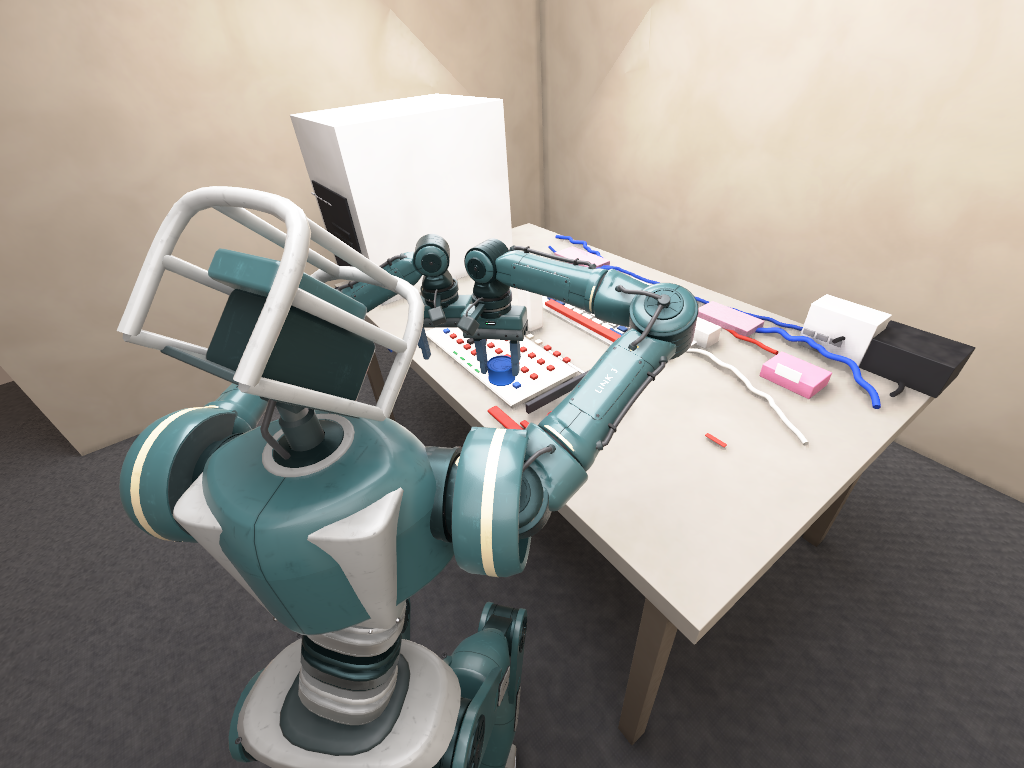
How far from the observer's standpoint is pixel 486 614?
40.89 inches

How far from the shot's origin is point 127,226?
1971mm

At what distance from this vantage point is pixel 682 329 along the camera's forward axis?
583 millimetres

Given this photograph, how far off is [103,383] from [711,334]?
8.690 ft

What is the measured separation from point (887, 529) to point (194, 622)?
2.446 m

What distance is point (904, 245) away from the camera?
1.686m

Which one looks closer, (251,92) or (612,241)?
(251,92)

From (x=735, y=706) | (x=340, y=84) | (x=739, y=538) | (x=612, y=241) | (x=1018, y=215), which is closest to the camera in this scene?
(x=739, y=538)

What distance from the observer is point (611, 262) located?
1854 millimetres

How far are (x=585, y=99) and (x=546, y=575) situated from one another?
97.50 inches

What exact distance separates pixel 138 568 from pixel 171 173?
161.7 cm

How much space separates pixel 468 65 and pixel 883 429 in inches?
101.24

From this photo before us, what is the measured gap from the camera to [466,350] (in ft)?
4.522

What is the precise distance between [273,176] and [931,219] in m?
2.694

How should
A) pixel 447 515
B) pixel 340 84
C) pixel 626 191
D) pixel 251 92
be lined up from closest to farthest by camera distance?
pixel 447 515 < pixel 251 92 < pixel 340 84 < pixel 626 191

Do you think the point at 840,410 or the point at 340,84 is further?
the point at 340,84

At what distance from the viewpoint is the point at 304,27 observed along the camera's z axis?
79.31 inches

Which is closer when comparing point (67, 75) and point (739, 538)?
point (739, 538)

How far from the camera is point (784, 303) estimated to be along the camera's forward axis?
6.998ft

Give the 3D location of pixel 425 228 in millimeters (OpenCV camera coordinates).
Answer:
(-308, -554, 1643)

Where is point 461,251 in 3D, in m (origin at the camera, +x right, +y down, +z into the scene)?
(-0.194, -0.510, 1.775)

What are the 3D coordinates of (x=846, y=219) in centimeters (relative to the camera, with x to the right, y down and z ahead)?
(130.7, -64.3, 180.0)

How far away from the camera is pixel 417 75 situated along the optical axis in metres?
2.369
